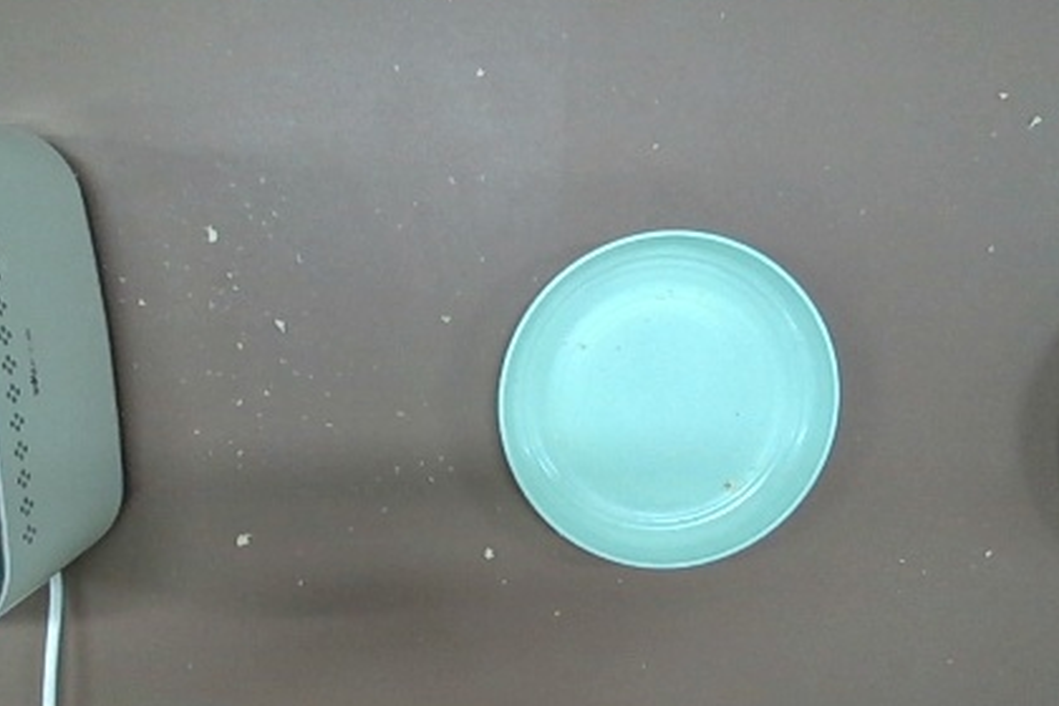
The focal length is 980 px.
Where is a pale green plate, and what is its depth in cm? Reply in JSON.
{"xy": [669, 387], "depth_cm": 58.3}
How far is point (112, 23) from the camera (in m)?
0.553
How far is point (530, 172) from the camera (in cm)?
56.8
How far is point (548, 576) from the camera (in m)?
0.607
